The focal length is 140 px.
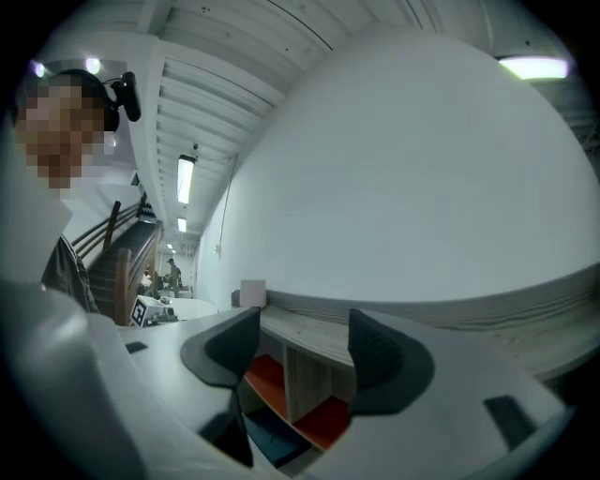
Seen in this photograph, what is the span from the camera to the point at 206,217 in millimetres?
3121

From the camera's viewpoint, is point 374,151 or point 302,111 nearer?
point 374,151

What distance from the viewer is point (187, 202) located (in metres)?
2.012

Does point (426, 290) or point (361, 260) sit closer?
point (426, 290)

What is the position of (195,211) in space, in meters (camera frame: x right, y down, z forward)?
(-2.685, -0.690, 3.065)

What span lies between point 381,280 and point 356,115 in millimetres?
490

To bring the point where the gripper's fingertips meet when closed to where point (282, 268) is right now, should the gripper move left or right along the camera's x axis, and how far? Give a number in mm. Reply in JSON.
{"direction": "left", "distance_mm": 61}

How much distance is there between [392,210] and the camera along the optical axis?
0.258 meters

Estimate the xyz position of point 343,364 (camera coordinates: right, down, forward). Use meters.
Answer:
(0.050, 0.151, 0.133)

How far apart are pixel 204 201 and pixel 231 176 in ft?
5.257

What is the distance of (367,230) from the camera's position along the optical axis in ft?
0.964

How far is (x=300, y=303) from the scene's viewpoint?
0.369 metres

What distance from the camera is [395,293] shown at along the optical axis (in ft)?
0.742

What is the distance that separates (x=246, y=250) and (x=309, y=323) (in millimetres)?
618

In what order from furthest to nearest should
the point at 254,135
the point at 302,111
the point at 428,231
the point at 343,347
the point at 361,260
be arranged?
1. the point at 254,135
2. the point at 302,111
3. the point at 361,260
4. the point at 428,231
5. the point at 343,347

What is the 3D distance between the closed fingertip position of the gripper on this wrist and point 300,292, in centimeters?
32.0

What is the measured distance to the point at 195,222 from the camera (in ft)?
12.146

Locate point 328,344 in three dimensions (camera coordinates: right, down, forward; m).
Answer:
(0.041, 0.162, 0.185)

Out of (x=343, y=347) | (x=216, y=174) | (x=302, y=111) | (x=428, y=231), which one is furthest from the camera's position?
(x=216, y=174)

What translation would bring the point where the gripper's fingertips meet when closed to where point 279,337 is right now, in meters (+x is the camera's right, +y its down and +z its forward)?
(-0.032, 0.125, 0.118)

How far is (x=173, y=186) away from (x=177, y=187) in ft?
2.498

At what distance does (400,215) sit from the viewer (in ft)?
0.801

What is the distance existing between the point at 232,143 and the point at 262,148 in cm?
95.5

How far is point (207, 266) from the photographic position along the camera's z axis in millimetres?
1915

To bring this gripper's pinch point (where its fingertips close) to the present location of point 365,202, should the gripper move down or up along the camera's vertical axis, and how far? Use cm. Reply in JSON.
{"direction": "up", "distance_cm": 13.8}

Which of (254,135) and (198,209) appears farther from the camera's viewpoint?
(198,209)
